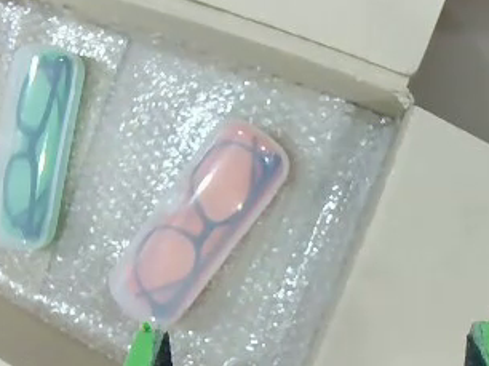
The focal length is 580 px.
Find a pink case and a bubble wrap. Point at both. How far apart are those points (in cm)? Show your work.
Pink case: pixel (179, 248), depth ≈ 42.7 cm
Bubble wrap: pixel (155, 101), depth ≈ 43.2 cm
Offset across the image ≈ 11.3 cm
Depth offset = 43.2 - 42.7 = 0.5 cm
Total distance = sqrt(offset across the image^2 + depth offset^2) = sqrt(11.3^2 + 0.5^2) = 11.3 cm
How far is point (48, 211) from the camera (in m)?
0.438
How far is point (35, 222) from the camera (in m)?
0.438
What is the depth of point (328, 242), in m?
0.411
